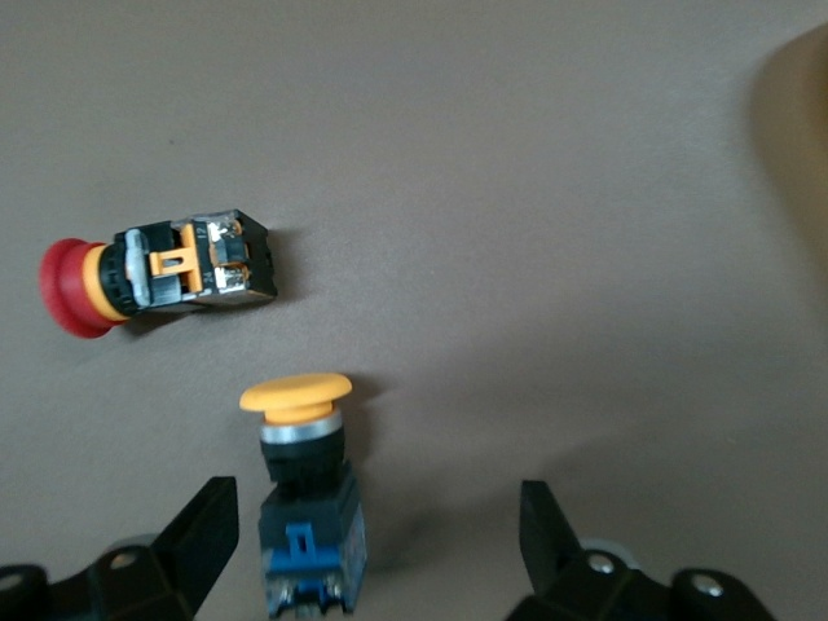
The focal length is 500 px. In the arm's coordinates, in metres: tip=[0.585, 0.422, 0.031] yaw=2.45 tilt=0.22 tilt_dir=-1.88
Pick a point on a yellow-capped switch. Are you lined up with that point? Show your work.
Yellow-capped switch: at (303, 485)
Where the gripper would land: (397, 468)
Error right in the picture ≈ -0.028 m
Error up in the picture ≈ 0.001 m
Picture right, in the arm's axes = (cos(yaw), sin(yaw)) = (cos(2.45), sin(2.45)) = (-0.770, 0.638)
Picture up, in the arm's axes = (-sin(yaw), cos(yaw)) = (-0.638, -0.770)
Move = error right * picture right + error up * picture up = -0.028 * (-0.770, 0.638) + 0.001 * (-0.638, -0.770) = (0.021, -0.019) m
Goal = tip + move = (0.585, 0.422) + (0.021, -0.019) = (0.606, 0.403) m
Length of the move = sqrt(0.021^2 + (-0.019)^2) = 0.028 m
Lined up (within 0.02 m)? 0.028 >= 0.02, so no
